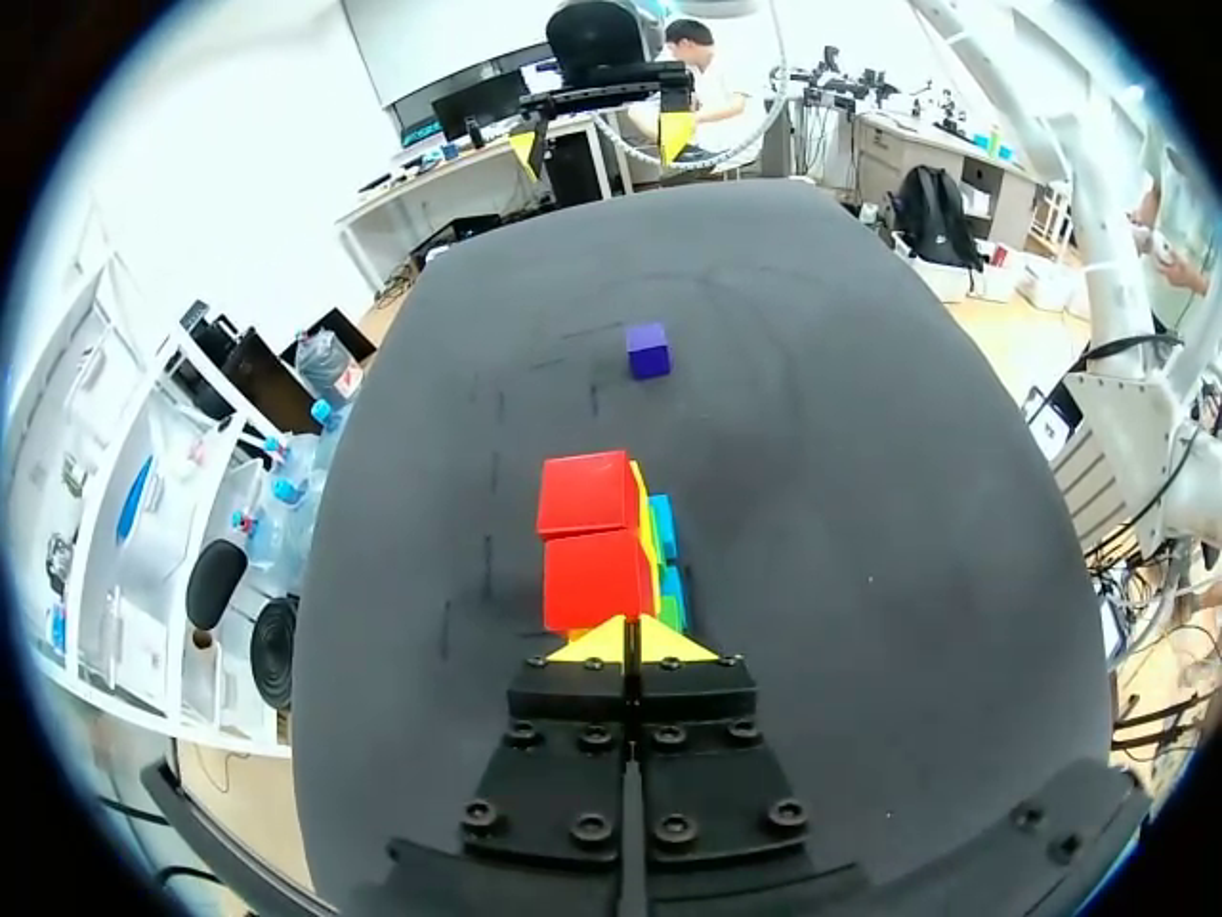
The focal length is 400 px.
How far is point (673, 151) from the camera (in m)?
0.20
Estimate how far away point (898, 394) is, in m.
0.27
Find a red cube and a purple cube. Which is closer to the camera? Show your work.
Red cube: pixel (587, 495), depth: about 13.3 cm
Purple cube: pixel (646, 339), depth: about 30.1 cm
Compare the depths: 13.3 < 30.1
Closer to the camera: red cube
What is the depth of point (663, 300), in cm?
37.4
